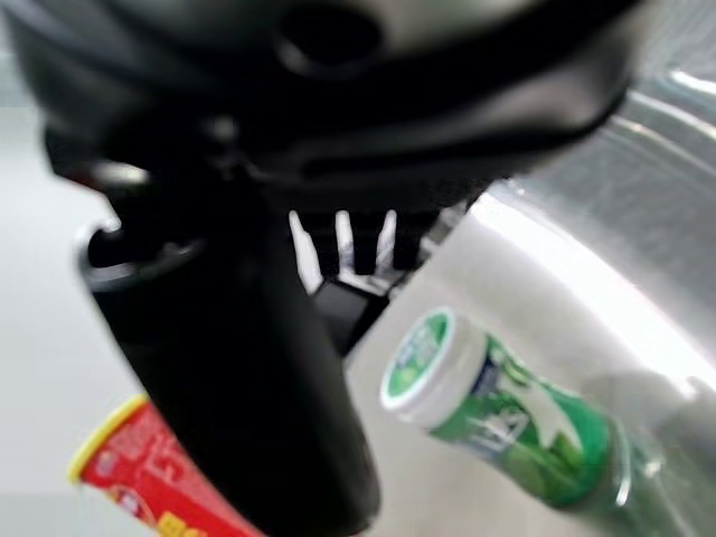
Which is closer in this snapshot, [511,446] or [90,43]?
[90,43]

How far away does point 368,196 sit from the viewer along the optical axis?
0.070 metres

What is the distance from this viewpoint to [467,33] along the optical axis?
0.044 meters

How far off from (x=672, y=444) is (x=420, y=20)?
0.200 metres

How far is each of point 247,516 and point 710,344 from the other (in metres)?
0.211

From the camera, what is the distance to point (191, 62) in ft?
0.147

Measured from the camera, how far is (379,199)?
7.2cm

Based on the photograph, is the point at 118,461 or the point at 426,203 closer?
the point at 426,203

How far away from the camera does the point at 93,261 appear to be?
66 millimetres

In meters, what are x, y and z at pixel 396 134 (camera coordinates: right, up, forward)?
(0.006, 0.023, 0.054)

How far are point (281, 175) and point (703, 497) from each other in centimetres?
19.1

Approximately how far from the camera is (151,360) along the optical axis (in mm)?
62

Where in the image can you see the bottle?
(493, 406)

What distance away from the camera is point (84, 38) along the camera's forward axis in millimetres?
43

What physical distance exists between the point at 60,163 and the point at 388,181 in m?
0.062

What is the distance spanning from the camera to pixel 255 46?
0.044 m

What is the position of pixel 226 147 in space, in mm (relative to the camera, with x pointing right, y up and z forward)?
(-21, 21, 54)

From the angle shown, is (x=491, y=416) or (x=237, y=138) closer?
(x=237, y=138)
